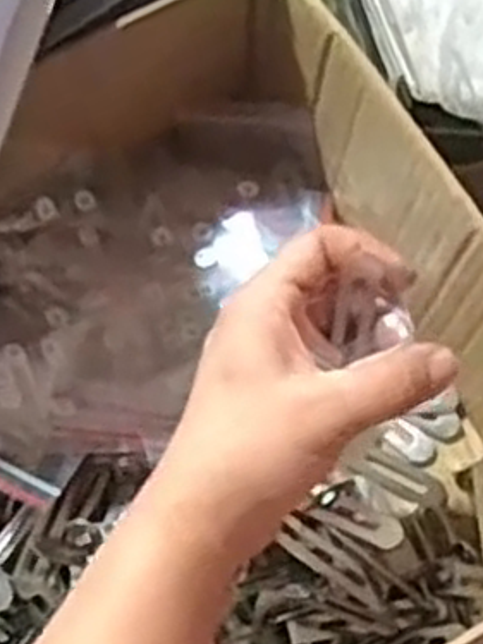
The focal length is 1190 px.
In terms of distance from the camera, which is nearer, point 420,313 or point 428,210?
point 428,210

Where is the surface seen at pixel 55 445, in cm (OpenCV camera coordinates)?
(-8.0, 5.3, 50.7)

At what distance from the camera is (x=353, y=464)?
1.853 feet

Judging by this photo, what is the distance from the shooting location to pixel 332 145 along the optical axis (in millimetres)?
565

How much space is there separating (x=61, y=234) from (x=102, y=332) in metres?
0.056

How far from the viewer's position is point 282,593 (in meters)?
0.523

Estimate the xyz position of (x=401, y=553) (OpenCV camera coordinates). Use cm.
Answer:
(7.5, 10.9, 55.2)

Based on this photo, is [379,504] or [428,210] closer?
[428,210]

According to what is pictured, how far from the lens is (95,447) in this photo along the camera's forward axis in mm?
507

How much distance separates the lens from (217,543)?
404mm

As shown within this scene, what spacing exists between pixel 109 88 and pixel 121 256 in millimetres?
80

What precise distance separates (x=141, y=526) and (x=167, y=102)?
0.236 meters

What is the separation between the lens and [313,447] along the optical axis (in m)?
0.404

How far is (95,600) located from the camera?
39.4 centimetres

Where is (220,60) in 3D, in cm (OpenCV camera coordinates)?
(-1.0, -11.9, 56.7)

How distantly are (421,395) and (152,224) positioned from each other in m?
0.212

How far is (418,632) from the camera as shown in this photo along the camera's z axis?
0.523 metres

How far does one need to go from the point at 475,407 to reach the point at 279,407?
19.3 centimetres

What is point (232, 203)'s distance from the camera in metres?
0.582

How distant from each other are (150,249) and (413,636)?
219 mm
